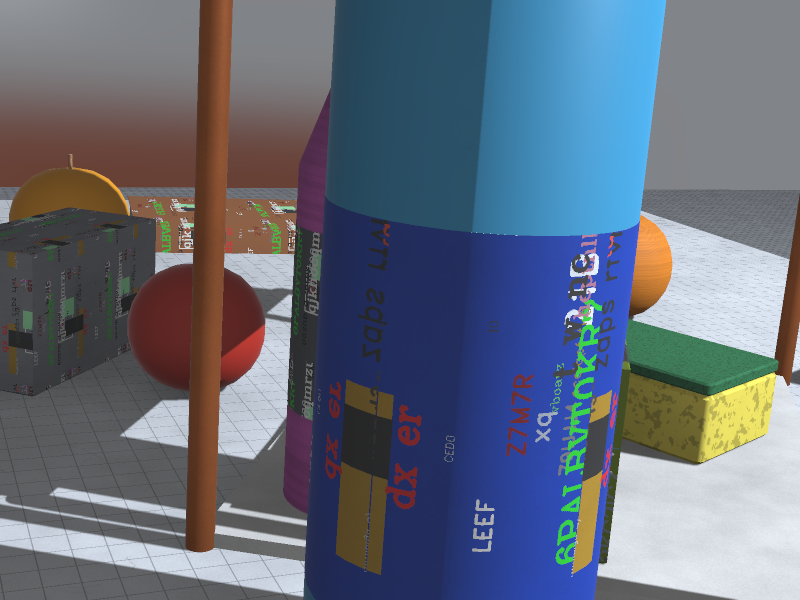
Going straight from the spot at pixel (437, 96) to the box at (68, 293) covers 38.5 cm.
Taking depth into account, the spot at pixel (257, 548) and the spot at pixel (679, 335) are 27.9 cm apart.
The distance from the spot at pixel (622, 411) to the spot at pixel (601, 506) is 10.5 cm.
Comparing how far the spot at pixel (257, 548) and the spot at pixel (94, 463) are from the camera, the farther is the spot at pixel (94, 463).
distance from the spot at pixel (94, 463) to the spot at pixel (297, 336) is roughly 12.6 cm
From the camera's viewpoint, the farther of the spot at pixel (679, 335) and the spot at pixel (622, 411) is the spot at pixel (679, 335).
The z-distance from the camera to the box at (68, 293) is 62.1 cm.
In the depth comparison of the spot at pixel (437, 96) and the spot at pixel (297, 336), the closer one is the spot at pixel (437, 96).
